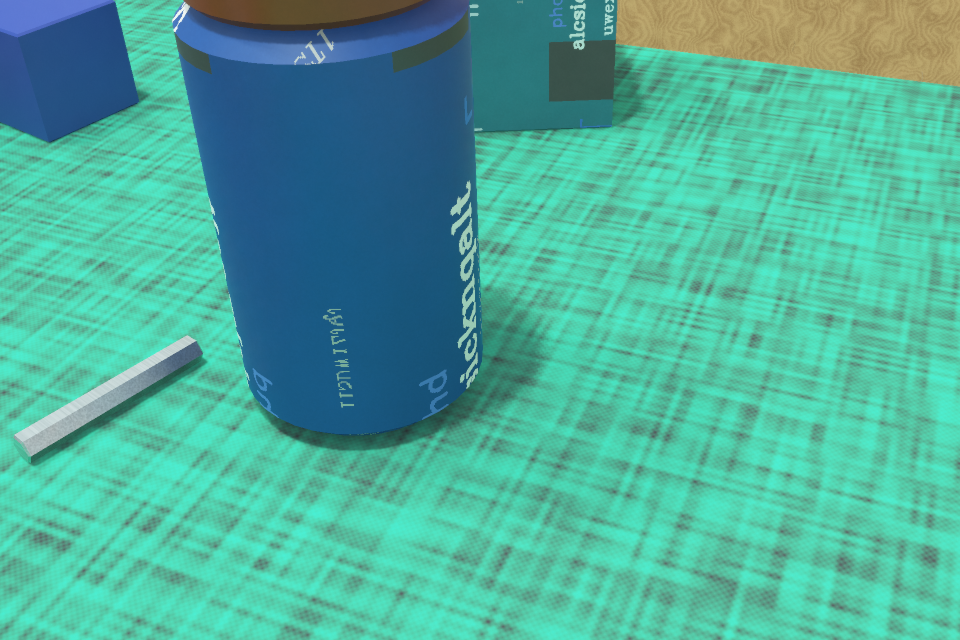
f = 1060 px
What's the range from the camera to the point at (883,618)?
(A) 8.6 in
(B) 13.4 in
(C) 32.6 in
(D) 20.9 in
(A)
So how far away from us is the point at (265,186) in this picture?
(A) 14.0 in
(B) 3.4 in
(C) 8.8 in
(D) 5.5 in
(C)
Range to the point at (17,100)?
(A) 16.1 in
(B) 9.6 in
(A)
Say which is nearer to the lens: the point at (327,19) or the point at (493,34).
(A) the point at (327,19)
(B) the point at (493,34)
(A)
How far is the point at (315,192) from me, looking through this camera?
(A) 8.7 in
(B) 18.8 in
(A)
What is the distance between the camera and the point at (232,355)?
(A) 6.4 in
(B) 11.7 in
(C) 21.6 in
(B)
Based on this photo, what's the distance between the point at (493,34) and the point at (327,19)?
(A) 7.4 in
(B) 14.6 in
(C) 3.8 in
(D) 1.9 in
(A)
